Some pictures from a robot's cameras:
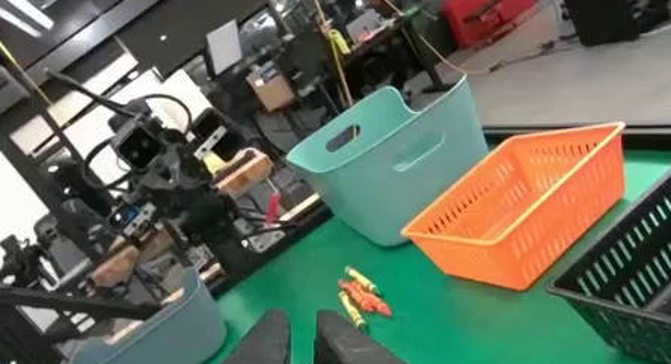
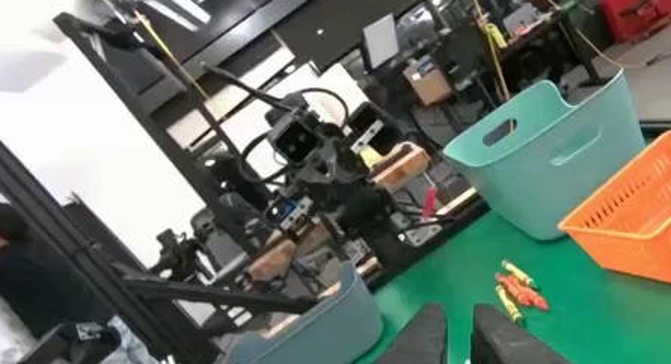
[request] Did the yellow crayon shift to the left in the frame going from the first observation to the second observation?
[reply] no
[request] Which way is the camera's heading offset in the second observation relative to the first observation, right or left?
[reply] left
